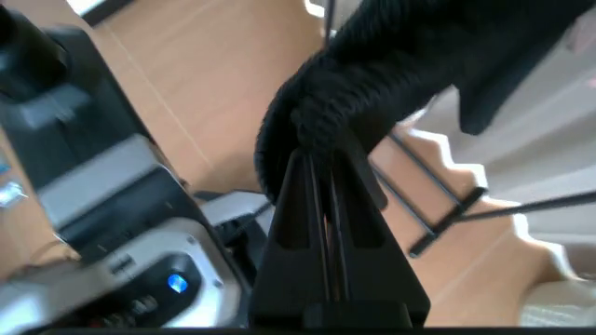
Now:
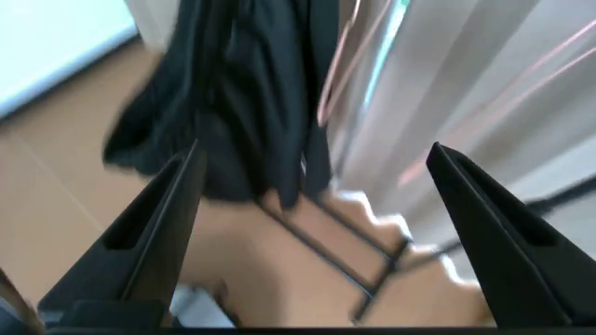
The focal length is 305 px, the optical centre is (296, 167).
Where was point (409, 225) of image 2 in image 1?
[488, 175]
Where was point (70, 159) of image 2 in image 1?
[158, 60]
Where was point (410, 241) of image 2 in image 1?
[485, 191]
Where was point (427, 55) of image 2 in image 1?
out of view
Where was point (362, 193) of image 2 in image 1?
[444, 136]
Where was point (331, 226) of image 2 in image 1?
[404, 162]
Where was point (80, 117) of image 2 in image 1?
[166, 18]
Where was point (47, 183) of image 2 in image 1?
[139, 81]
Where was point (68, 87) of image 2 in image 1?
out of view
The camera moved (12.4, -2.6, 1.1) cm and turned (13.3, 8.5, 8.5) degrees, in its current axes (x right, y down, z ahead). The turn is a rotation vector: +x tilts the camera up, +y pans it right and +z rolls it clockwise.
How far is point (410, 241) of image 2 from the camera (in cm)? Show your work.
Match in image 1: (485, 191)
Lens distortion: small
Without the rotation = (485, 191) rotated by (-13.3, -8.5, -8.5) degrees = (439, 236)
Parallax in x = 439 - 410 = 29 px
Pixels from centre = 439 - 296 = 143 px
Depth = (focal length × move right - pixels from centre × move ahead) / parallax = (305 × 12.4 - 143 × 1.1) / 29 = (3782 - 157.3) / 29 = 3624.7 / 29 = 125.0 cm
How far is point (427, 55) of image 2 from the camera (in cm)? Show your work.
Match in image 1: out of view, so can't triangulate
Estimated depth ≈ 63.8 cm
